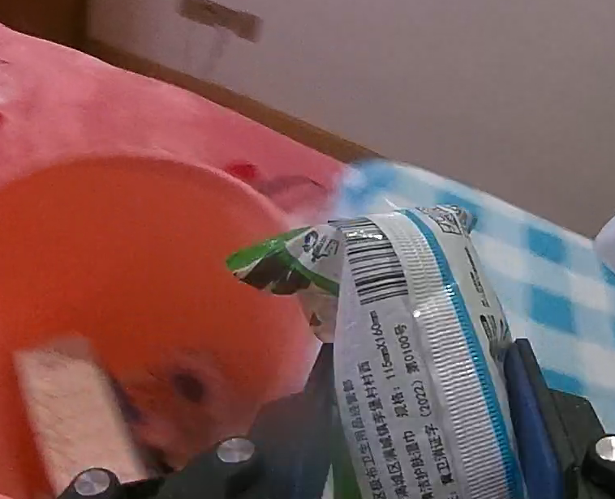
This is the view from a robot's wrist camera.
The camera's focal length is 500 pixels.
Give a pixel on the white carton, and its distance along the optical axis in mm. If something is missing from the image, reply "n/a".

n/a

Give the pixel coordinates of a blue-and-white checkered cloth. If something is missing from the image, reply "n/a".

(580, 300)

